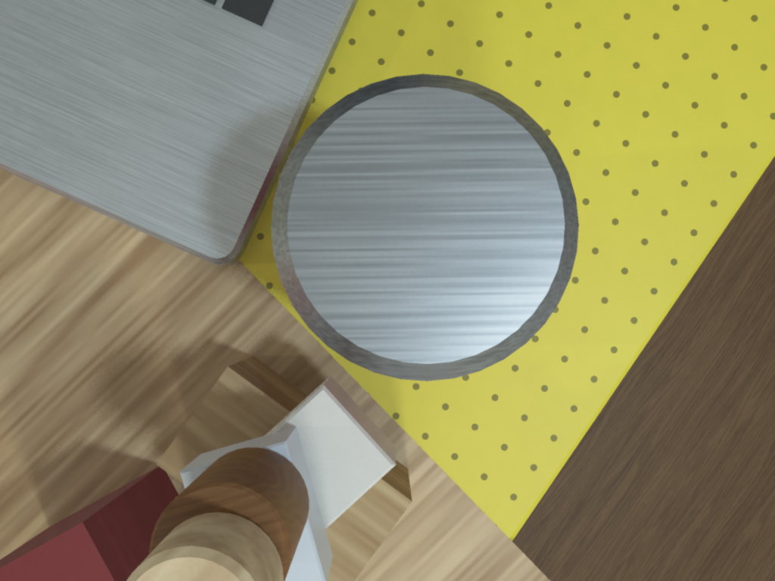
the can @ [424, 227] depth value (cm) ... 15
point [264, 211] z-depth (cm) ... 27
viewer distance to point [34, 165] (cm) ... 26
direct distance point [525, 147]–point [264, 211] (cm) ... 14
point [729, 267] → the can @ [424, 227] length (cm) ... 94
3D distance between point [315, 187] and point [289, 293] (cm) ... 2
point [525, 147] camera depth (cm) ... 15
